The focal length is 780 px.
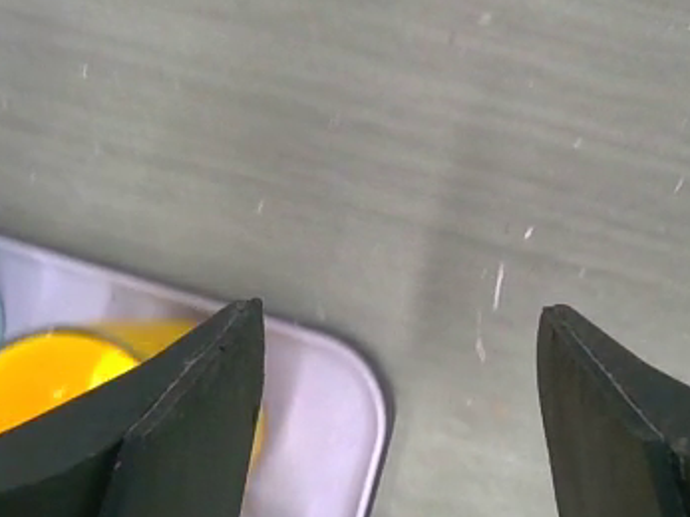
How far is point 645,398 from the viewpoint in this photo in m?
0.091

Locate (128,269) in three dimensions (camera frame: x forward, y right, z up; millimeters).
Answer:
(349, -94, -4)

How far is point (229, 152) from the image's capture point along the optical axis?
0.340 metres

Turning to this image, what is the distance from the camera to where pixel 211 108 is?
1.122 feet

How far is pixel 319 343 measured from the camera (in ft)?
1.064

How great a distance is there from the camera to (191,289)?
0.342m

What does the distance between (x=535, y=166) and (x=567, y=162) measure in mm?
13

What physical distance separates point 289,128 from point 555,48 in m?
0.116

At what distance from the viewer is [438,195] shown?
320 millimetres

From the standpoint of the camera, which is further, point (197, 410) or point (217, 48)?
point (217, 48)

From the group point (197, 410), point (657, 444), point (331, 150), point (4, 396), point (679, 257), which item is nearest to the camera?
point (657, 444)

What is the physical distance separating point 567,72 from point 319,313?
0.143 meters

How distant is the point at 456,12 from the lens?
0.320 metres

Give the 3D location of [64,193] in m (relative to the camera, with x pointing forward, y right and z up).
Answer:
(0.355, -0.124, 0.029)

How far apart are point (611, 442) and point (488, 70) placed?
249mm

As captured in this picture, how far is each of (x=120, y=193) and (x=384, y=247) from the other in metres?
0.120

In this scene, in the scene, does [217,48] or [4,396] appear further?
[217,48]

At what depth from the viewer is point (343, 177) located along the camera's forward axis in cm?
32.9

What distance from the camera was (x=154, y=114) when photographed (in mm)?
347

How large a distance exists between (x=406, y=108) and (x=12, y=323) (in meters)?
0.197

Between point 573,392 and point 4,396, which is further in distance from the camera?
point 4,396

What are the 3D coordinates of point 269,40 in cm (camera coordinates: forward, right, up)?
(33.7, -3.2, 9.4)

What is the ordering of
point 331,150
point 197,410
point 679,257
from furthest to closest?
1. point 331,150
2. point 679,257
3. point 197,410
